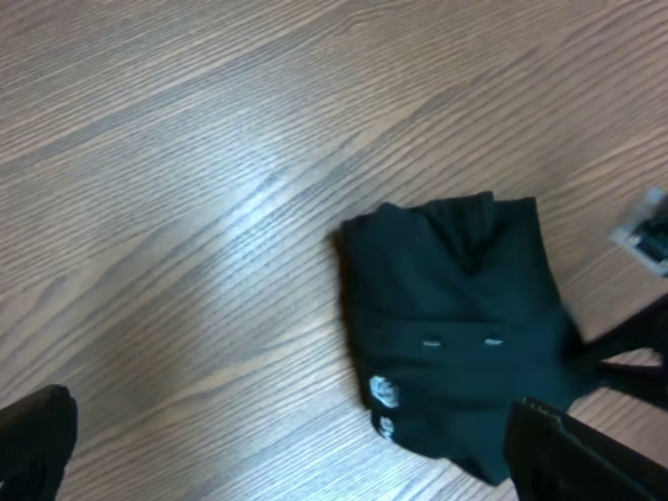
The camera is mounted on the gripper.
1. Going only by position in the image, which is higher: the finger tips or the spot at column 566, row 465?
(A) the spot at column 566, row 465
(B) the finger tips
B
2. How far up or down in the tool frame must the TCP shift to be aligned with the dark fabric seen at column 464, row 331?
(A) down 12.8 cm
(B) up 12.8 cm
A
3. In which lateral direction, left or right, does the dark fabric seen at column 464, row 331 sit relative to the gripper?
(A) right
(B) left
A
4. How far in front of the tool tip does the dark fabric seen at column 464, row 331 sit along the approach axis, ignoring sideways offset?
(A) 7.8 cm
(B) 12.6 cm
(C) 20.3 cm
C
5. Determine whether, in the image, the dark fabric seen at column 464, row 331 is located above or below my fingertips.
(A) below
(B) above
B
